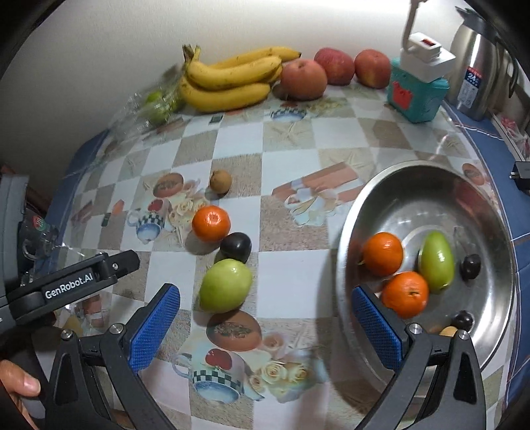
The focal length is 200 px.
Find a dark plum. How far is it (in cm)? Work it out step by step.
Position in the image: (236, 246)
Endpoints: (222, 240), (251, 250)
Span in pixels = sqrt((251 - 222)**2 + (250 - 240)**2) = 31 px
Physical span ~ 2.8 cm
Depth = focal length * physical span / span in pixels = 200 * 2.8 / 31 = 18.1 cm
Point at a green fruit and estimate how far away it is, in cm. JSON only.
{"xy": [436, 261], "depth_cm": 12.1}
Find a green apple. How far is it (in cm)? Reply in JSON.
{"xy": [225, 286], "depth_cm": 15.0}
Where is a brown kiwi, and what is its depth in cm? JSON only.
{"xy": [220, 181], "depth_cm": 20.8}
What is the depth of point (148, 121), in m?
0.32
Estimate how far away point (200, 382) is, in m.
0.15
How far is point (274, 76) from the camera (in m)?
0.27
